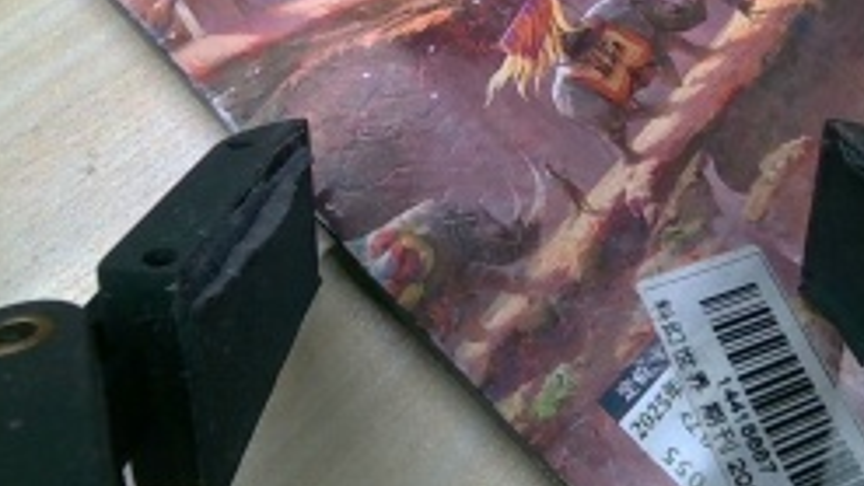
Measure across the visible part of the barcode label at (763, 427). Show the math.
Actual size ≈ 1.7 cm
Opposite edges: (714, 456), (829, 390)
Size in pixels = √((829 - 714)² + (456 - 390)²) = 133 px
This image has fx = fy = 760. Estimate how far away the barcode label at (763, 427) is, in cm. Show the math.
Depth = focal length × actual size / size in pixels = 760 × 1.7 / 133 = 9.7 cm
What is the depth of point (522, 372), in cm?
10.3
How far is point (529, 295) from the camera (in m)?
0.109
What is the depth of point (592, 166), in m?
0.119
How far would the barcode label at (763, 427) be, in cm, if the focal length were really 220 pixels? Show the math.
Depth = focal length × actual size / size in pixels = 220 × 1.7 / 133 = 2.8 cm
